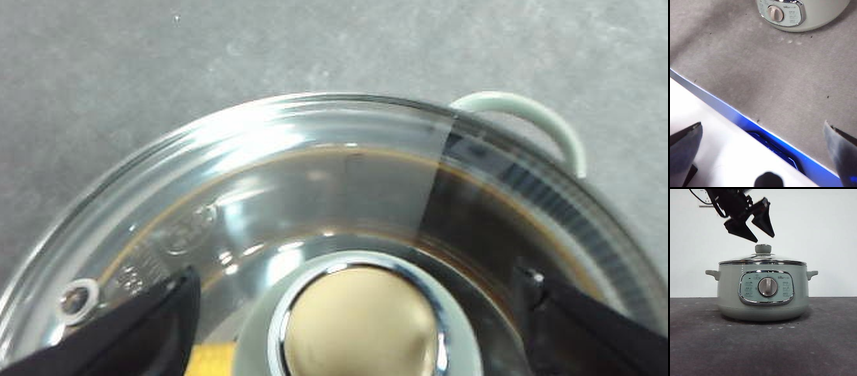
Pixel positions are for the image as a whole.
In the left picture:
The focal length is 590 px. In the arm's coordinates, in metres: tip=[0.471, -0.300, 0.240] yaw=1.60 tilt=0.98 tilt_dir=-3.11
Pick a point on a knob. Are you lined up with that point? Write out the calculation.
Knob: pixel (360, 337)
Going straight down, the gripper lands at: (357, 319)
Offset right in the image ≈ 0.001 m
Offset up in the image ≈ -0.004 m
Image right, in the arm's axes = (cos(yaw), sin(yaw)) = (cos(1.60), sin(1.60)) = (-0.029, 1.000)
Image up, in the arm's axes = (-sin(yaw), cos(yaw)) = (-1.000, -0.029)
Move = offset right · image right + offset up · image up = 0.001 · (-0.029, 1.000) + (-0.004) · (-1.000, -0.029) = (0.004, 0.001) m
Target = tip + move = (0.471, -0.300) + (0.004, 0.001) = (0.475, -0.299) m
Length of the move = √(0.004² + 0.001²) = 0.004 m
Lined up (within 0.02 m)? 0.004 < 0.02, so yes
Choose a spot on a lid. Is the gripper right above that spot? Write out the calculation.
Lid: pixel (321, 164)
Going straight down, the gripper lands at: (357, 319)
Offset right in the image ≈ -0.016 m
Offset up in the image ≈ 0.097 m
Image right, in the arm's axes = (cos(yaw), sin(yaw)) = (cos(1.60), sin(1.60)) = (-0.029, 1.000)
Image up, in the arm's axes = (-sin(yaw), cos(yaw)) = (-1.000, -0.029)
Move = offset right · image right + offset up · image up = -0.016 · (-0.029, 1.000) + 0.097 · (-1.000, -0.029) = (-0.097, -0.019) m
Target = tip + move = (0.471, -0.300) + (-0.097, -0.019) = (0.374, -0.319) m
Length of the move = √((-0.097)² + (-0.019)²) = 0.099 m
Lined up (within 0.02 m)? 0.099 ≥ 0.02, so no
